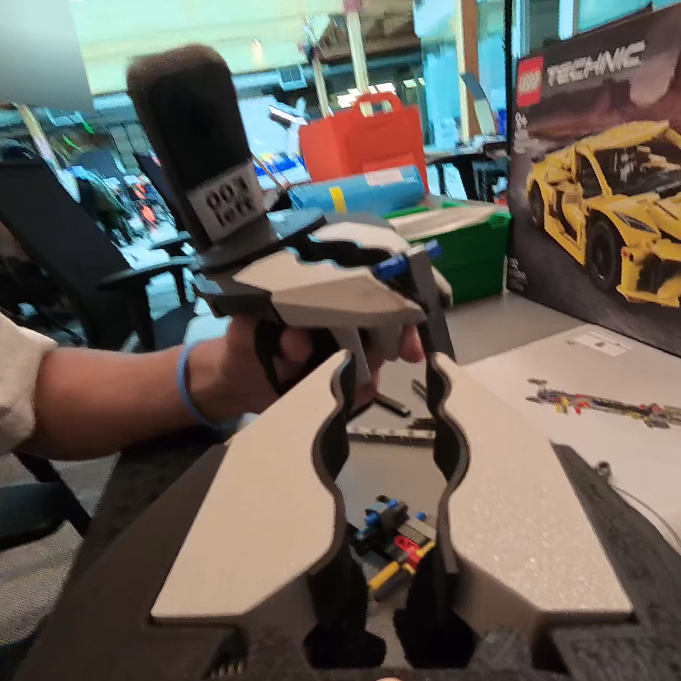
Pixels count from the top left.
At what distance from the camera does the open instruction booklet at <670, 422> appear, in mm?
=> 282
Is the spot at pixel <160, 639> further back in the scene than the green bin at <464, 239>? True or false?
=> false
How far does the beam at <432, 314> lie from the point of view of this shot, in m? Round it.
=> 0.15
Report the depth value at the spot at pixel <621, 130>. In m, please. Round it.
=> 0.39
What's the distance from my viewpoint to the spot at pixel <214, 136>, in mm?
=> 242
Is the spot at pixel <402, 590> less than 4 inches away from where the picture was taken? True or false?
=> false
